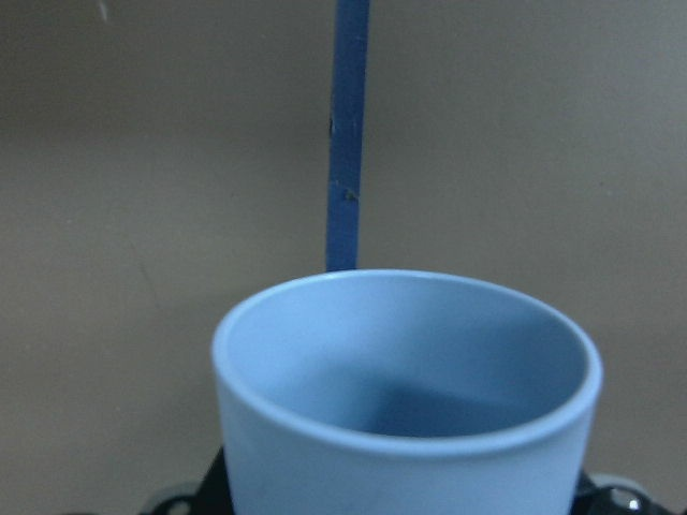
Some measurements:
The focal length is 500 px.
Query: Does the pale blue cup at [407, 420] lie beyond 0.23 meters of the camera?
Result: no
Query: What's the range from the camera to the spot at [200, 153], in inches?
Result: Its depth is about 6.4 inches.
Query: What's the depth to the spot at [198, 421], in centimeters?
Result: About 17.4 centimeters.
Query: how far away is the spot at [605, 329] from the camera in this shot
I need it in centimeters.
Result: Around 17.3 centimeters.
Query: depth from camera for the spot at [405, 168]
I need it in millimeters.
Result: Estimated at 164 millimeters.
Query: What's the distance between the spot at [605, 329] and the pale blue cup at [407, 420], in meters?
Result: roughly 0.077 meters
